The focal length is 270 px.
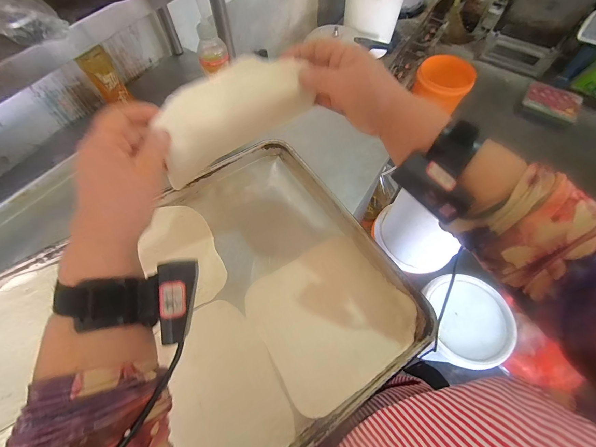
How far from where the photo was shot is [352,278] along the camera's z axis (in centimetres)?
39.3

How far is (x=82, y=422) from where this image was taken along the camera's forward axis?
6.60 inches

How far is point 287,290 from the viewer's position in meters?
0.384

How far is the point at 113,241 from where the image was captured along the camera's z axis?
0.202 m

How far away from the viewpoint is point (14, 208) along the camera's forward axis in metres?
0.474

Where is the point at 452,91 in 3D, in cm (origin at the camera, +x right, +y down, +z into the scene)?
(88.2, -75.3, 154.0)

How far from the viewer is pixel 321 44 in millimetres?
269

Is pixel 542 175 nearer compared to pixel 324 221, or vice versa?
pixel 542 175

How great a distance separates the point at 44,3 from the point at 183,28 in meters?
0.593

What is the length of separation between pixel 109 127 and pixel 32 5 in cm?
38.9

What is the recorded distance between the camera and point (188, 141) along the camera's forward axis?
274mm

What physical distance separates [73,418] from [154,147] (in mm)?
208

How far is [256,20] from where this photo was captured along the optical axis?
1.176 m

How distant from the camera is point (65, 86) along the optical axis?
732mm

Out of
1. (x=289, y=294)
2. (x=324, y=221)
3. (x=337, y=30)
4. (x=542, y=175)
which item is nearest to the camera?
(x=542, y=175)

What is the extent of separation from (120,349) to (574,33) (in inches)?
106.35

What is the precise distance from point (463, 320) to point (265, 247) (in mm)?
789

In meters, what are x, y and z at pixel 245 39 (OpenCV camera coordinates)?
(-0.235, -0.820, 1.199)

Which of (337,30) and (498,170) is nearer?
(498,170)

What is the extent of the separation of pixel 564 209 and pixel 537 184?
2.9 centimetres

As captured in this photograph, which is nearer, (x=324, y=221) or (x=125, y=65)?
(x=324, y=221)

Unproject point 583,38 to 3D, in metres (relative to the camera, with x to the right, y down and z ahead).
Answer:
(1.737, -1.126, 1.638)

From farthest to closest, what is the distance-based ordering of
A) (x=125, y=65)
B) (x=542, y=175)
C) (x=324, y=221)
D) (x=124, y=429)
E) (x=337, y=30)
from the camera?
1. (x=337, y=30)
2. (x=125, y=65)
3. (x=324, y=221)
4. (x=542, y=175)
5. (x=124, y=429)
